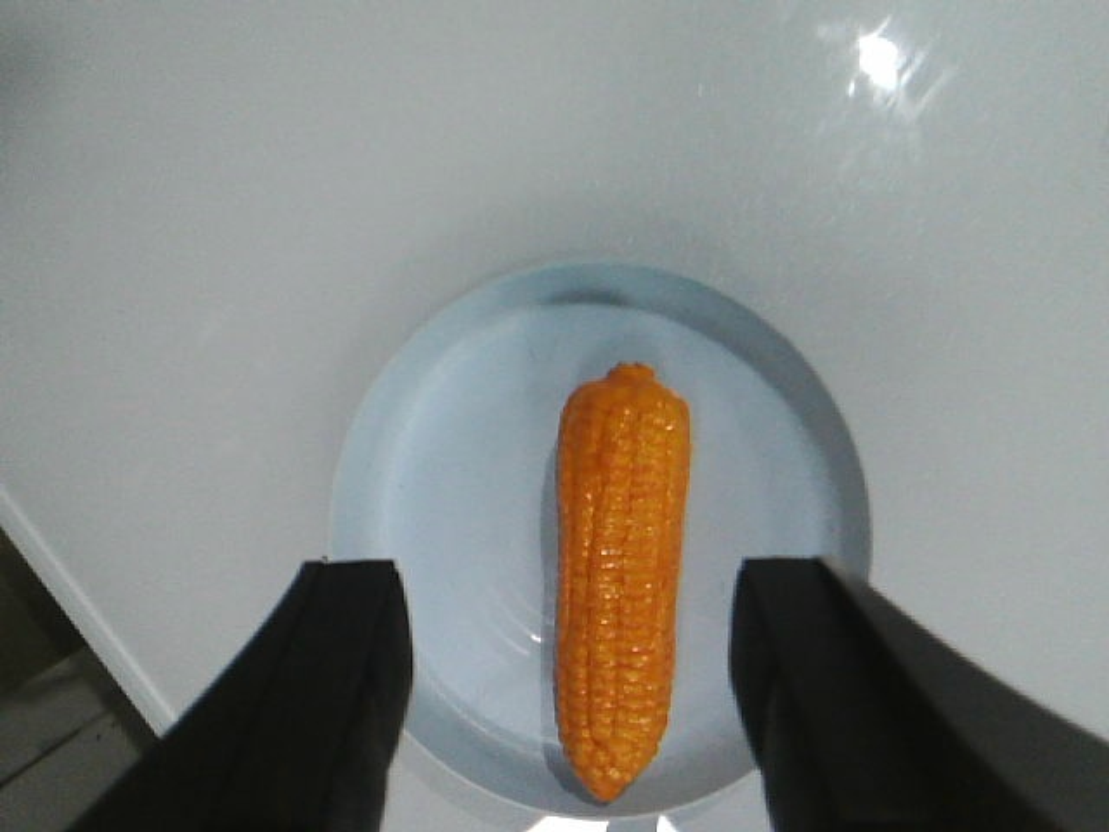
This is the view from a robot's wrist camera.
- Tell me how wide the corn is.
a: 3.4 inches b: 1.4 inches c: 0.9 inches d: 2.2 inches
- b
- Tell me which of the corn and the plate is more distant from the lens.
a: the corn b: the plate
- b
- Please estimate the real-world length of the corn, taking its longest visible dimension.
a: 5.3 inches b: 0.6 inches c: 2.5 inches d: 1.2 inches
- a
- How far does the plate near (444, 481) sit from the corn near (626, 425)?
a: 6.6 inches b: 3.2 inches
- b
